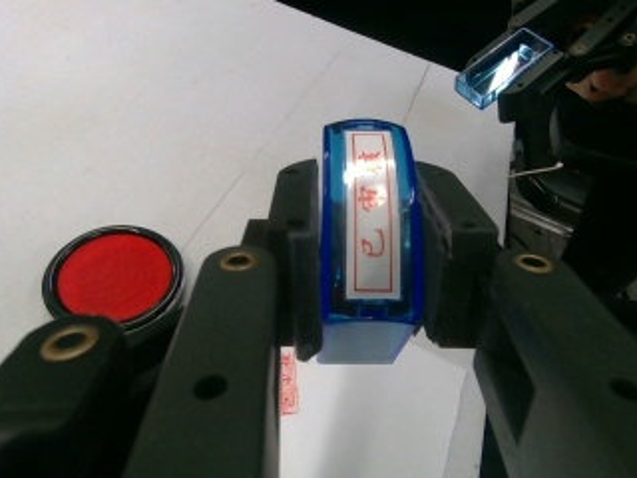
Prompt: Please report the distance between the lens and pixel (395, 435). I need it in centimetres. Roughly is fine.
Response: Its depth is about 22 centimeters.

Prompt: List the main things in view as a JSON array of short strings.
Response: ["blue stamp", "red ink pad", "white paper", "white table", "black gripper", "clear blue cap", "second gripper"]

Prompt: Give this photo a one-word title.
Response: Stamping

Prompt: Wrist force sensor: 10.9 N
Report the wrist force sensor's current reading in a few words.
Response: 10.9 N

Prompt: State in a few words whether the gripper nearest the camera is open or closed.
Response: Closed on an object

